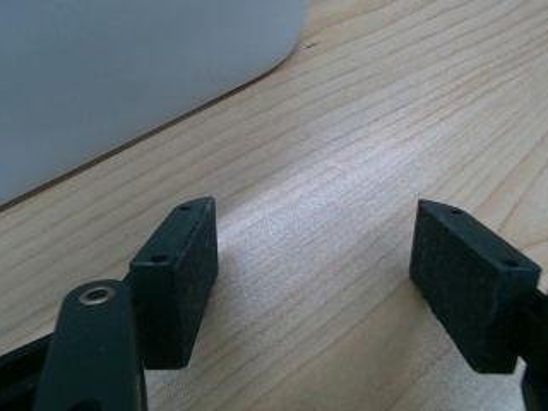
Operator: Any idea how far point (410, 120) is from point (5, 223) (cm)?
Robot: Just about 14.0 centimeters.
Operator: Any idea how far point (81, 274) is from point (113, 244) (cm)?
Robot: Just about 1.2 centimeters.
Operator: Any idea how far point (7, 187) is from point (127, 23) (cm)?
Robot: Just about 6.1 centimeters.
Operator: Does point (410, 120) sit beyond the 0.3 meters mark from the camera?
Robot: no
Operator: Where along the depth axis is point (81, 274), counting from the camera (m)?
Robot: 0.107 meters, roughly.
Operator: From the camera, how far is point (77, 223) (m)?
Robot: Somewhere near 0.116 meters.
